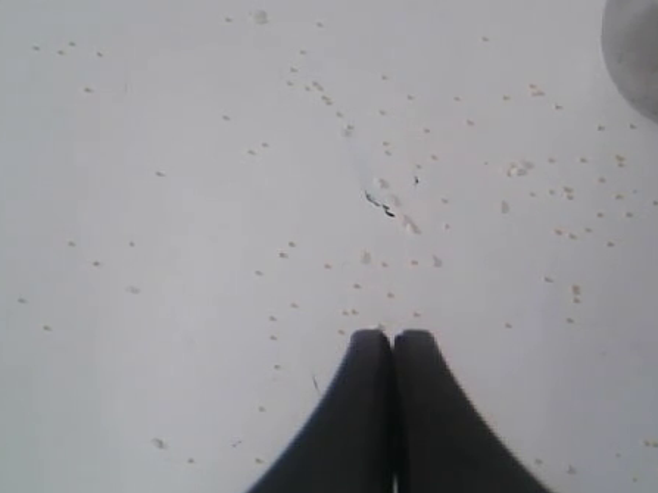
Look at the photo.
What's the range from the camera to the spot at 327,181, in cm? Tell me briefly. The spot at 327,181 appears at a camera distance of 27.5 centimetres.
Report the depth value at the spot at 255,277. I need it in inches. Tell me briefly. The camera sees the spot at 255,277 at a depth of 10.9 inches.
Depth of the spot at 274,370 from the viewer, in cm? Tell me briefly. The spot at 274,370 has a depth from the camera of 27.3 centimetres.
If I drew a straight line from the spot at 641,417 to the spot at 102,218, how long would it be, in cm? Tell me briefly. The distance from the spot at 641,417 to the spot at 102,218 is 21.1 centimetres.
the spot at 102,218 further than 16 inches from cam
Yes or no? no
